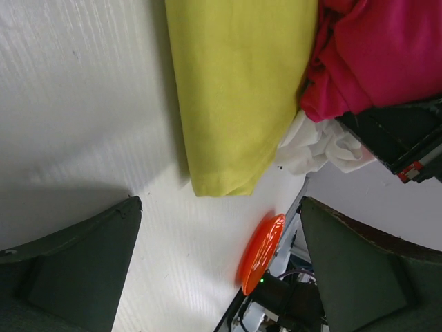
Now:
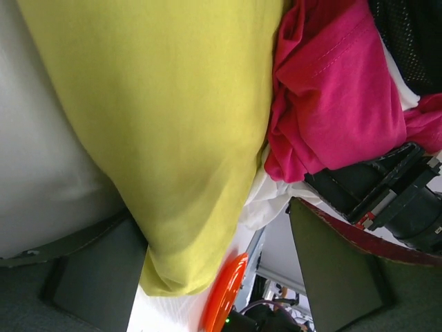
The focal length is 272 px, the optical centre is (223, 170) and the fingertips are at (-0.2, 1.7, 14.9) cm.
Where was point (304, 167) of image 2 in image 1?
[345, 103]
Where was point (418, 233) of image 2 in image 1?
out of view
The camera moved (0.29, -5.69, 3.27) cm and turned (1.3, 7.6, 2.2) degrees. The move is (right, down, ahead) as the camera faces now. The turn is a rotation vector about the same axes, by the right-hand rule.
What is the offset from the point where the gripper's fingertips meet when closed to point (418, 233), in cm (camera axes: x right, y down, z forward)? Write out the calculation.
In image 1: out of view, so can't triangulate
Depth ≈ 26.4 cm
Right of the camera ≈ 19.3 cm
Down from the camera ≈ 6.2 cm
From the fingertips = (right, down, depth) - fingertips = (19.3, 6.2, 26.4) - (-0.2, 1.7, 14.9) = (19.5, 4.5, 11.5) cm
Between the fingers? no
